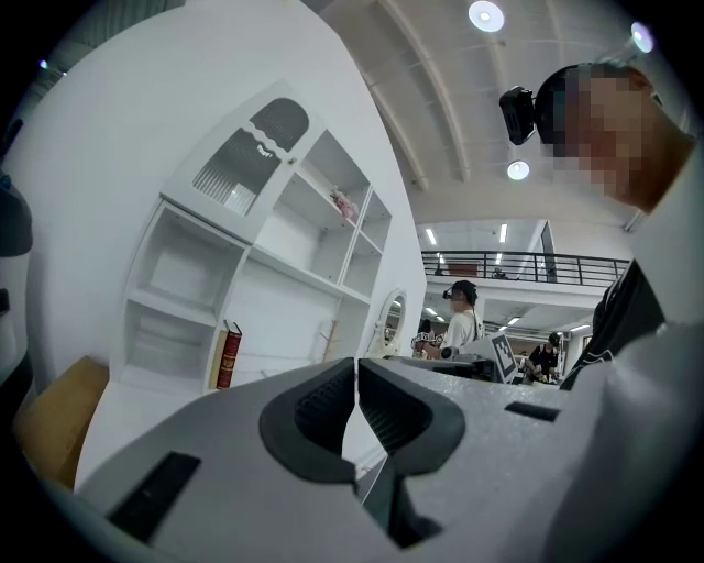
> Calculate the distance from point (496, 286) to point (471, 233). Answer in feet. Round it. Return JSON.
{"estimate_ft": 9}
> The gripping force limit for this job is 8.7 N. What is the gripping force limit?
The gripping force limit is 8.7 N.
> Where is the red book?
The red book is standing in a lower compartment of the white shelf unit.
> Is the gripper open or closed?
The gripper is closed, with its jaw tips together.
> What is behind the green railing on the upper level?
The railing on the upper level is black, not green.
